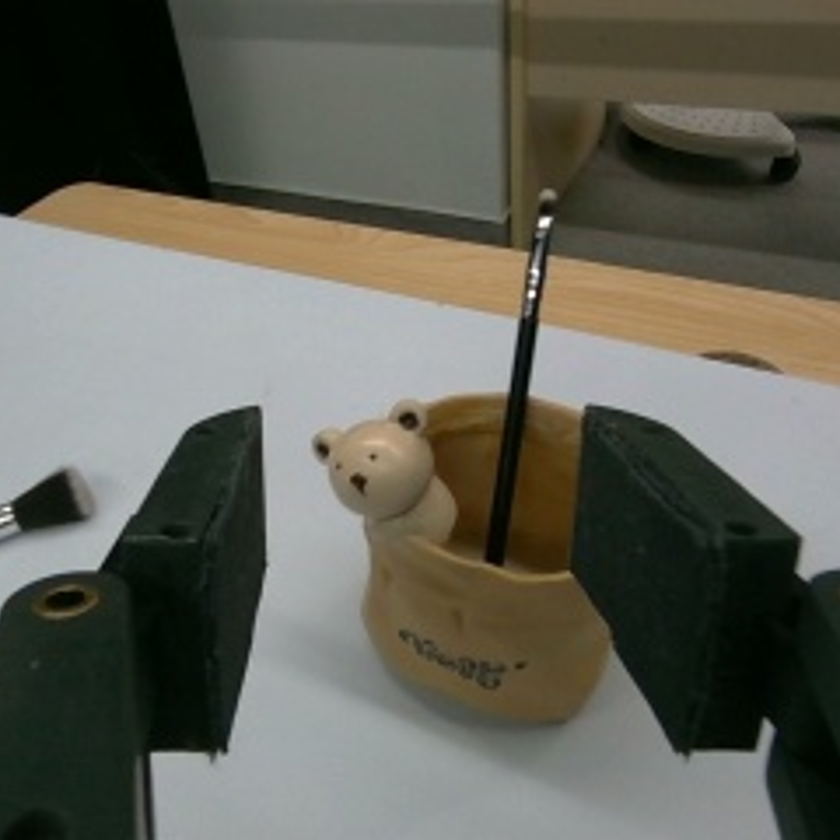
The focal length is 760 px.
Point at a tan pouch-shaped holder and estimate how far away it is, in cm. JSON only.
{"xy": [488, 631], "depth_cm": 20.0}
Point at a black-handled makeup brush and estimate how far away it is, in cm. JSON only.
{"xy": [54, 502], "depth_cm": 31.5}
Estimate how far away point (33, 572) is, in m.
0.306
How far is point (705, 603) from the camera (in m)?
0.072
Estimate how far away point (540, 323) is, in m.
0.382
